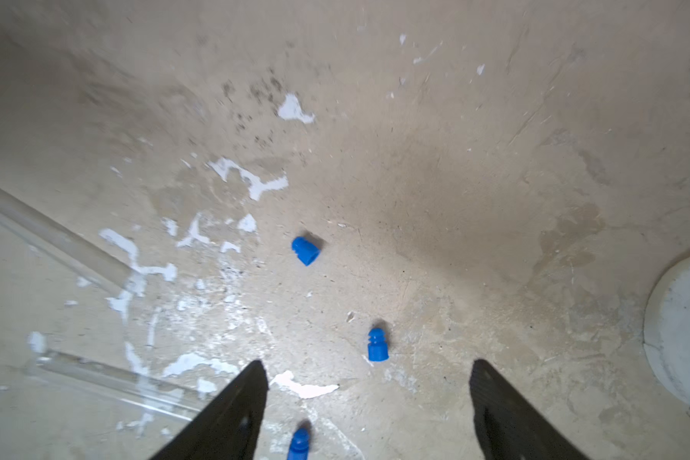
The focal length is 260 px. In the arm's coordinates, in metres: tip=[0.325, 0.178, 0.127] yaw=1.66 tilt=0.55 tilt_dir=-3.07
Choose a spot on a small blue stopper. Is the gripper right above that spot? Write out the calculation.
Small blue stopper: pixel (300, 439)
Where the gripper would land: (366, 307)
Gap right in the image ≈ -0.050 m
Gap up in the image ≈ -0.092 m
Image right, in the arm's axes = (cos(yaw), sin(yaw)) = (cos(1.66), sin(1.66)) = (-0.089, 0.996)
Image up, in the arm's axes = (-sin(yaw), cos(yaw)) = (-0.996, -0.089)
Move = gap right × image right + gap up × image up = -0.050 × (-0.089, 0.996) + (-0.092) × (-0.996, -0.089) = (0.096, -0.042) m
Target = tip + move = (0.325, 0.178) + (0.096, -0.042) = (0.421, 0.136) m
Length of the move = √(0.096² + (-0.042)²) = 0.105 m
Lined up (within 0.02 m)? 0.105 ≥ 0.02, so no
